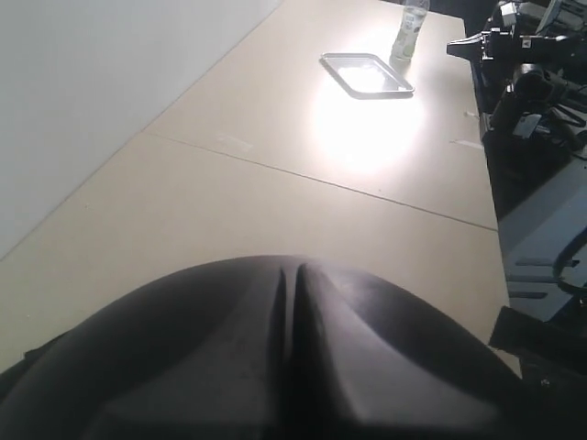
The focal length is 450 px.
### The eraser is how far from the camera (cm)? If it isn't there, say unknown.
unknown

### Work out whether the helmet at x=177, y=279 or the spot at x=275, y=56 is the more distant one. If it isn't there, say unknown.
unknown

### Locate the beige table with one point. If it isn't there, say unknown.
x=276, y=137

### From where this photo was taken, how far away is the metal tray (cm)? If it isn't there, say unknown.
110.6

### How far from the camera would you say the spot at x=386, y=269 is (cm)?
61.2

